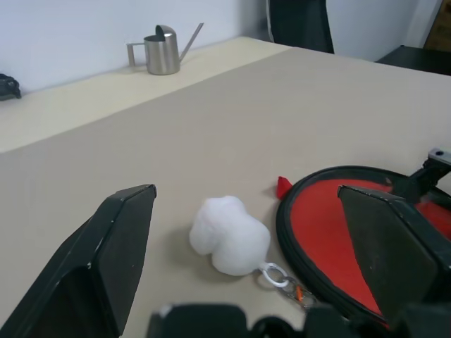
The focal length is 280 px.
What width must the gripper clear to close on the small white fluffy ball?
About 4.4cm.
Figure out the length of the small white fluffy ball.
It's about 6.4cm long.
